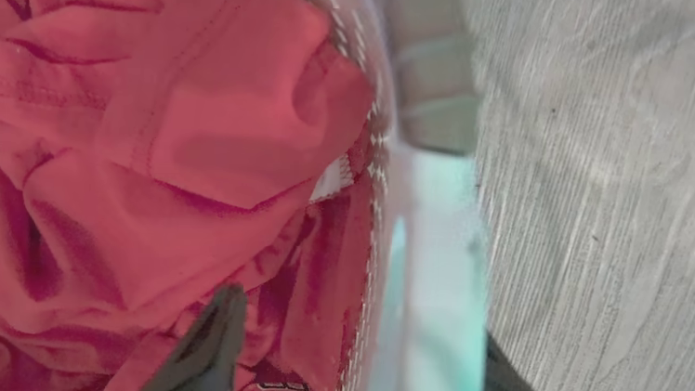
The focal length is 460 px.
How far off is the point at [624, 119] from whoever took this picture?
Approximately 8.5 inches.
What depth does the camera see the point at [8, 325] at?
Approximately 7.0 inches.
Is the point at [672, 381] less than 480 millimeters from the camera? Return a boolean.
True
